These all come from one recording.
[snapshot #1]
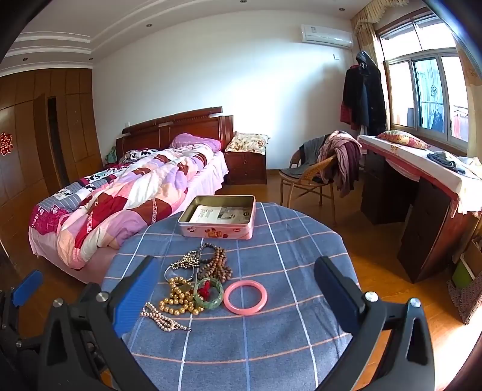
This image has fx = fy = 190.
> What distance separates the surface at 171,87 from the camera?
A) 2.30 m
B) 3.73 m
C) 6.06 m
A
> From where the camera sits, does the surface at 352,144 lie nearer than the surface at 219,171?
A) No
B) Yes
B
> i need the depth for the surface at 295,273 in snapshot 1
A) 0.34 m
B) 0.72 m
A
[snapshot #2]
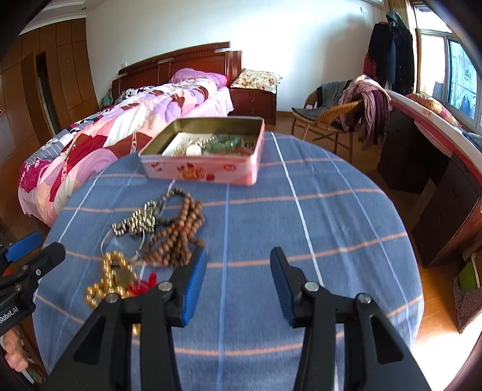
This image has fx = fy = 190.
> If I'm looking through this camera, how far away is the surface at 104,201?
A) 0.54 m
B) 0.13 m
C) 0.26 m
C
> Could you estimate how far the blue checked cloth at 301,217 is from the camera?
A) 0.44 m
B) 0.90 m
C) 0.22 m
C
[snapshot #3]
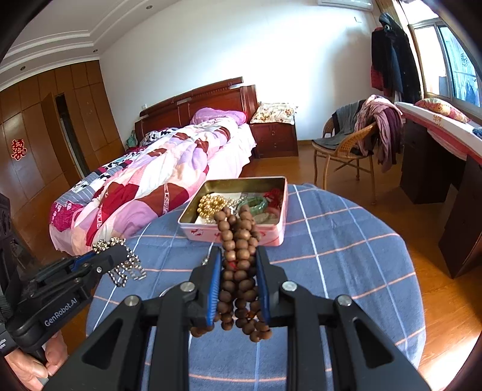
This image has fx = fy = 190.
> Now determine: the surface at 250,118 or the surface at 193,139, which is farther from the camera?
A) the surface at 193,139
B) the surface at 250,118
B
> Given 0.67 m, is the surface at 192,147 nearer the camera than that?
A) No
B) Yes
A
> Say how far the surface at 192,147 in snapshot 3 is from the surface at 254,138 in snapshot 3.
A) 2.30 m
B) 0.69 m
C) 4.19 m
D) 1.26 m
D
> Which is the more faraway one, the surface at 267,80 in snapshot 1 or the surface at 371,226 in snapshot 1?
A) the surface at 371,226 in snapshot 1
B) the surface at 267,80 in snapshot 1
B
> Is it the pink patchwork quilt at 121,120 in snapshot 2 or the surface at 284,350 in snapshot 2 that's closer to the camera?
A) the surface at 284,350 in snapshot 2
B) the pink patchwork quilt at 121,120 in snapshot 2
A
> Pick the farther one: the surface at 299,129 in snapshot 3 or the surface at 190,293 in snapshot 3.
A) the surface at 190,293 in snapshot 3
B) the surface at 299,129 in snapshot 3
B
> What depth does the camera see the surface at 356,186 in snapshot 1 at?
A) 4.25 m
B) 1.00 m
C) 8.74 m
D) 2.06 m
D
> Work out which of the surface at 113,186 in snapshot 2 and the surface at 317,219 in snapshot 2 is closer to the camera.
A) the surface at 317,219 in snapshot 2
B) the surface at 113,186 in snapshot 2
A
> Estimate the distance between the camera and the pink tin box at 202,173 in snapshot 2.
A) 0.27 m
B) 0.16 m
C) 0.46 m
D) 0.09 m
A
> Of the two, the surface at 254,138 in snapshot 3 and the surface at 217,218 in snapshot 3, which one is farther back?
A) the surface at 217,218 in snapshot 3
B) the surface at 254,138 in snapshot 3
B
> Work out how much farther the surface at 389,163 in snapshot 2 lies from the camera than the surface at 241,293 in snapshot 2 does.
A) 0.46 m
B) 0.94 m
B
